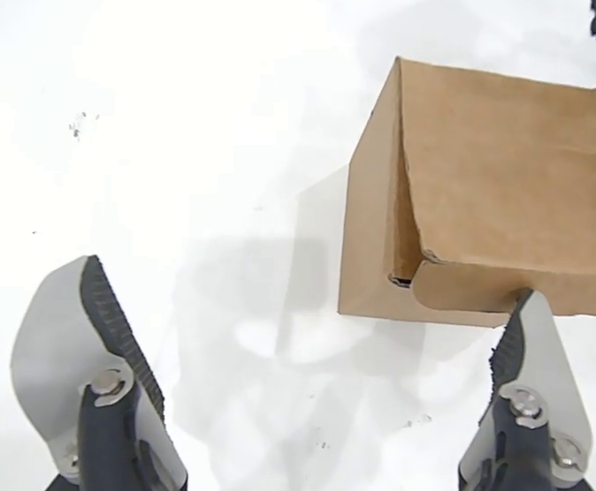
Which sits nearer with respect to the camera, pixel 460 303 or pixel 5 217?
pixel 460 303

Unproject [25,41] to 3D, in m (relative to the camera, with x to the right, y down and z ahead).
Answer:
(-0.140, -0.105, 0.224)

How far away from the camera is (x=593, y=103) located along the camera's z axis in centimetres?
13.8

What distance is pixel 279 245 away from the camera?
207 millimetres

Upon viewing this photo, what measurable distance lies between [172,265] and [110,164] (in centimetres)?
5.9

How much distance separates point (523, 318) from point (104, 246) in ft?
0.579

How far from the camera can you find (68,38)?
0.744 ft

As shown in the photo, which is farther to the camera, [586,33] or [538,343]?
[586,33]

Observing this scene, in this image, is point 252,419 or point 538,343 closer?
point 538,343

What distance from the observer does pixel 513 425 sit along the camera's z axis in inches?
3.09

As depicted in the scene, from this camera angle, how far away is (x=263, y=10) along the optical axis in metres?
0.242

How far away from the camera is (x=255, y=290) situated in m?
0.200

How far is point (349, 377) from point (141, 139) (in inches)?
6.08

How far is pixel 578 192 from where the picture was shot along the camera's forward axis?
0.119 metres

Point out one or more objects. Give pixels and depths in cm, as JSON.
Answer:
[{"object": "carton", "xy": [508, 195], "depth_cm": 11.7}]

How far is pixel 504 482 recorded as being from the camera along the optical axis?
6.7 cm

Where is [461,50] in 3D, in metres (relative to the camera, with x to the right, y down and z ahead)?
(0.094, -0.112, 0.247)

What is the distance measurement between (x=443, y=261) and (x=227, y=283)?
0.119 metres
